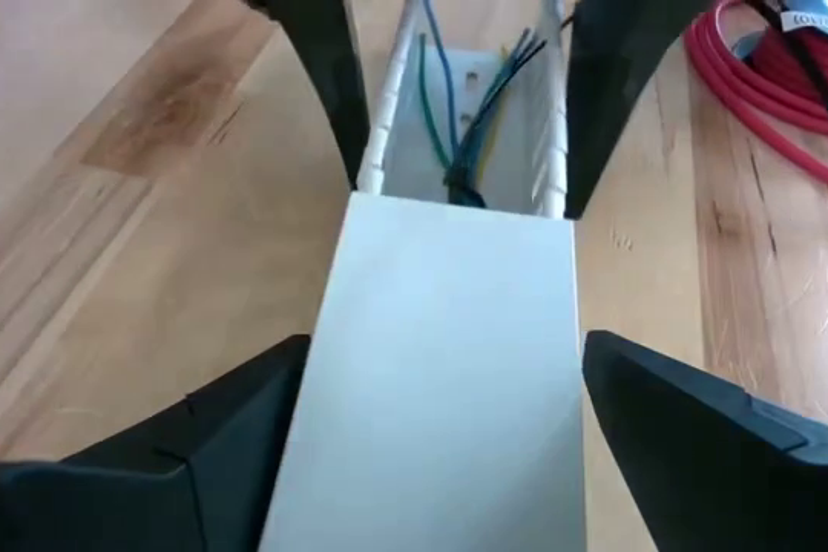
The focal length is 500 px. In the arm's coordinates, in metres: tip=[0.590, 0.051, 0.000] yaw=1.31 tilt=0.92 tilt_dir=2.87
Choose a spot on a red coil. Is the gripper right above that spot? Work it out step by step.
Red coil: pixel (767, 106)
Spot straight below the gripper: (470, 361)
Offset right in the image ≈ 0.131 m
Offset up in the image ≈ 0.125 m
Image right, in the arm's axes = (cos(yaw), sin(yaw)) = (cos(1.31), sin(1.31)) = (0.258, 0.966)
Image up, in the arm's axes = (-sin(yaw), cos(yaw)) = (-0.966, 0.258)
Move = offset right · image right + offset up · image up = 0.131 · (0.258, 0.966) + 0.125 · (-0.966, 0.258) = (-0.087, 0.159) m
Target = tip + move = (0.590, 0.051) + (-0.087, 0.159) = (0.503, 0.210) m
Length of the move = √((-0.087)² + 0.159²) = 0.181 m
Lined up (within 0.02 m)? 0.181 ≥ 0.02, so no
